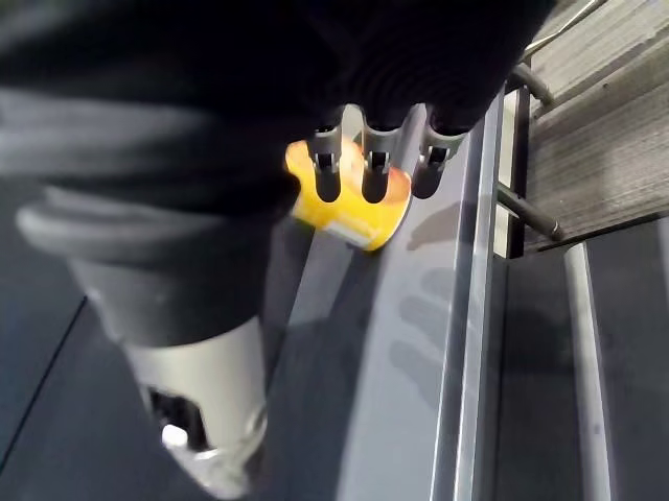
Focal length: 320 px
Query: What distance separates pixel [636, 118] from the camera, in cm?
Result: It's 61.7 centimetres away.
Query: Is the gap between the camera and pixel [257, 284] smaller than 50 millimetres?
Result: no
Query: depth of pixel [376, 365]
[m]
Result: Its depth is about 0.219 metres.
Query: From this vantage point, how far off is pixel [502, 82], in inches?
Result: It's roughly 2.8 inches from the lens.
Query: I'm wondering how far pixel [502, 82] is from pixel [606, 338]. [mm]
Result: About 489 millimetres apart.
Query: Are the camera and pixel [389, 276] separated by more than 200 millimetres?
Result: yes
